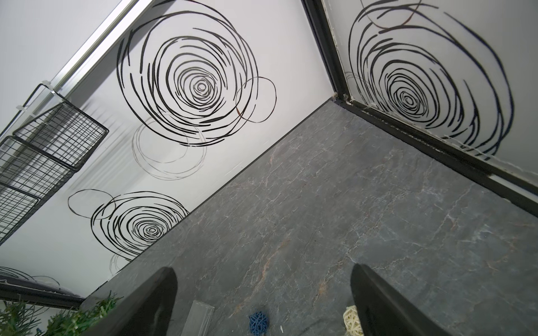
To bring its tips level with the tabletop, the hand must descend 23.4 centimeters.
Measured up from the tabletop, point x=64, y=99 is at 39.2 centimeters.
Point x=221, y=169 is 3.0 centimeters above the tabletop.
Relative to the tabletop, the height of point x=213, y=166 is 5.2 centimeters.
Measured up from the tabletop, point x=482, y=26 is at 15.1 centimeters.
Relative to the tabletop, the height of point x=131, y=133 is 26.7 centimeters.
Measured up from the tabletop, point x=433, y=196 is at 0.0 centimeters.
